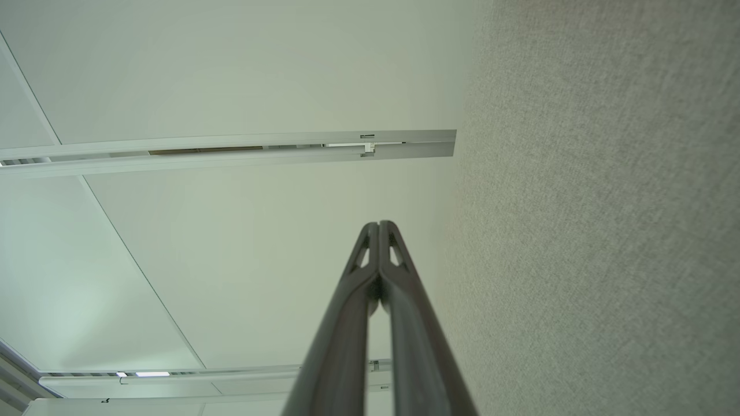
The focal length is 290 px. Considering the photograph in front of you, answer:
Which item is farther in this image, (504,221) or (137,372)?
(137,372)

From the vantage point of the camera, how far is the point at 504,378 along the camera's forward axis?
0.26 m

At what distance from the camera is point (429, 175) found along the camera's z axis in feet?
2.56

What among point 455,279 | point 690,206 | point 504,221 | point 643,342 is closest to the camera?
point 690,206

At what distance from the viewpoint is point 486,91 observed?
290 millimetres

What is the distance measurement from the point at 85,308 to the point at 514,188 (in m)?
1.48

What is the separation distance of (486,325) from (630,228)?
0.20m

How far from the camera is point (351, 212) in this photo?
2.741 ft

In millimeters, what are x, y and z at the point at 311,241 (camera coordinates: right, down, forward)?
(-187, 107, 889)

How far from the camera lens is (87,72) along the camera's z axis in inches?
23.57

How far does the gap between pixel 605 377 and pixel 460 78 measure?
0.62 meters

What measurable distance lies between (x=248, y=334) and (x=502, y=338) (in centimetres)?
114.1

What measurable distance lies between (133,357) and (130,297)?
445 millimetres

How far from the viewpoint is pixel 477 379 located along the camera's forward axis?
12.76 inches

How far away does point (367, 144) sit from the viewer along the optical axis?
72.3 cm

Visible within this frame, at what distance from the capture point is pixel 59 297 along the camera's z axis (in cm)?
98.6

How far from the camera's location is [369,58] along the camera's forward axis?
0.61 m

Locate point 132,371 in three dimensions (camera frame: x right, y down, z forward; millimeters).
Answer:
(-1119, 772, 1277)

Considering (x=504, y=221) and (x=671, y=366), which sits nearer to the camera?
(x=671, y=366)

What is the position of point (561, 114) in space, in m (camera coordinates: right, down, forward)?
(0.122, -0.060, 0.181)

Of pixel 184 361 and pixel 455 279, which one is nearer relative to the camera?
pixel 455 279

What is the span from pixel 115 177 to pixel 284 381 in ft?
3.71

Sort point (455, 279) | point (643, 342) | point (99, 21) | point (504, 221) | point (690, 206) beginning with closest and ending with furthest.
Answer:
point (690, 206)
point (643, 342)
point (504, 221)
point (455, 279)
point (99, 21)
